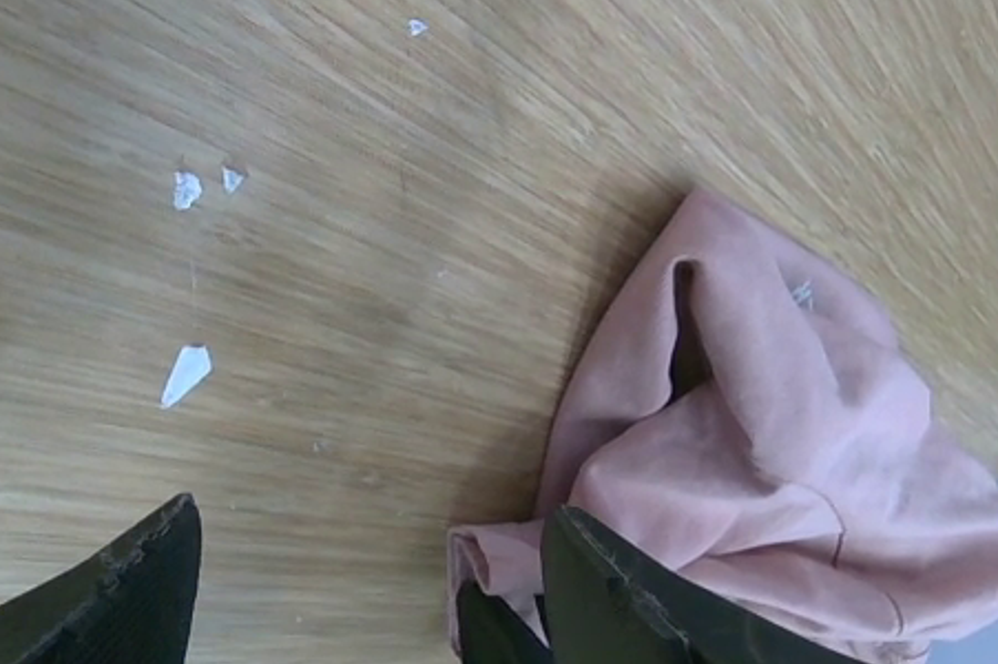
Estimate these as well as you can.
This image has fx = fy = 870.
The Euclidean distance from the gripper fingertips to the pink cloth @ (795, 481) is 0.173 meters.
